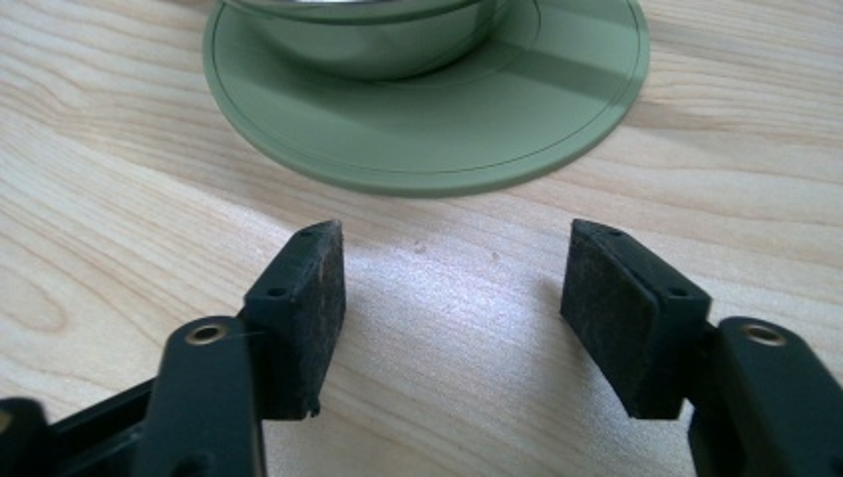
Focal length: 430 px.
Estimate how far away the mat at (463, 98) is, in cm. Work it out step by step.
Real span ~ 13.7 cm
Opposite edges: (218, 101), (635, 96)
Span in the image = sqrt((635 - 218)**2 + (101 - 96)**2) = 417 px
Depth = focal length * real span / span in the image = 430 * 13.7 / 417 = 14.1 cm
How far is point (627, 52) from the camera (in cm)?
14.9
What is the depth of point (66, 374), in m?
0.102
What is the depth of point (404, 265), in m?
0.115
